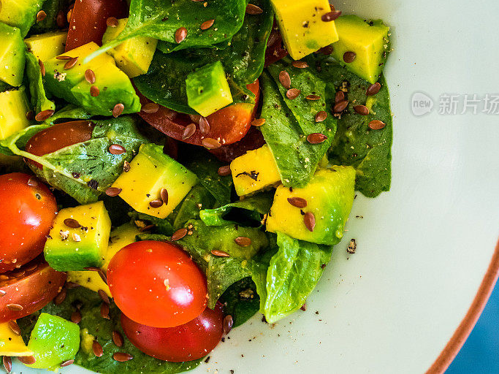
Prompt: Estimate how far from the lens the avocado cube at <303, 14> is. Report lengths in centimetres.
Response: 20.0 centimetres

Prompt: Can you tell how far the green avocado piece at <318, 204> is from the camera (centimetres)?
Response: 20.1 centimetres

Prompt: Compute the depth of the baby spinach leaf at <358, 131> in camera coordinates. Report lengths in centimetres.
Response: 21.4 centimetres

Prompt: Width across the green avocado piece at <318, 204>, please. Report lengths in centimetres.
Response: 1.6 centimetres

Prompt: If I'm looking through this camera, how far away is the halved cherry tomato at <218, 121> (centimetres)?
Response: 20.9 centimetres

